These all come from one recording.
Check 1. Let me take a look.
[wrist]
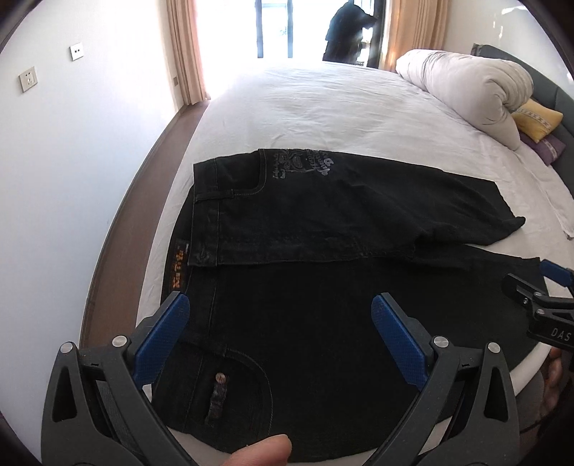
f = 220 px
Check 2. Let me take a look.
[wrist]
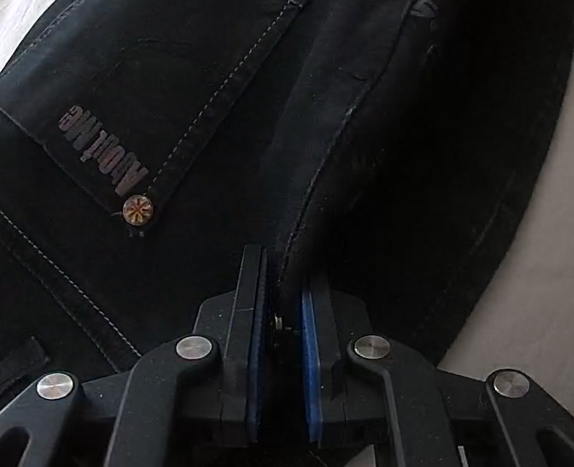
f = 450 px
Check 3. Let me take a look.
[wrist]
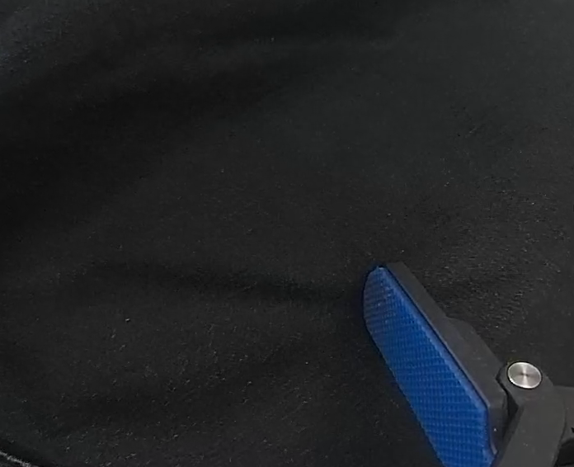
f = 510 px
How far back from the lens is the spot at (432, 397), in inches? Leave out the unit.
4.0
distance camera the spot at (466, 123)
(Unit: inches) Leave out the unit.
6.6
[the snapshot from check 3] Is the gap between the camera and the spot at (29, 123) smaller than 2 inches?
no
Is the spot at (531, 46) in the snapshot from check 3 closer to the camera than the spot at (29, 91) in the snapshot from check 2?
no
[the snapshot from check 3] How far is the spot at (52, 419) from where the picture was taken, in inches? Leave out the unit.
4.6
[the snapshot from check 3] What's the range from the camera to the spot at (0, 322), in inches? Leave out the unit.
4.6
